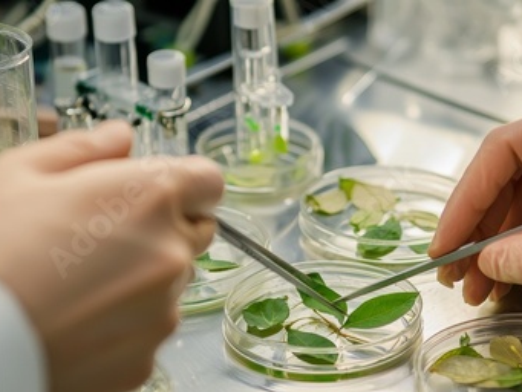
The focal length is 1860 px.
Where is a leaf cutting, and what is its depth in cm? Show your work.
Position in the image: (323, 320)
Opposite edges: (245, 328), (411, 310)
Size in pixels = √((411 - 245)² + (328 - 310)²) = 167 px
Real size ≈ 7.5 cm
Depth = focal length × real size / size in pixels = 1860 × 7.5 / 167 = 83.5 cm
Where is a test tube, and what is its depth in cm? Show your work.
Position in the image: (167, 103)
Opposite edges: (166, 49), (167, 153)
Size in pixels = √((167 - 166)² + (153 - 49)²) = 104 px
Real size ≈ 5.3 cm
Depth = focal length × real size / size in pixels = 1860 × 5.3 / 104 = 94.8 cm
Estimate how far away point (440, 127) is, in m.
1.044
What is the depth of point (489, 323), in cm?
84.3
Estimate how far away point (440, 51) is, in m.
1.132
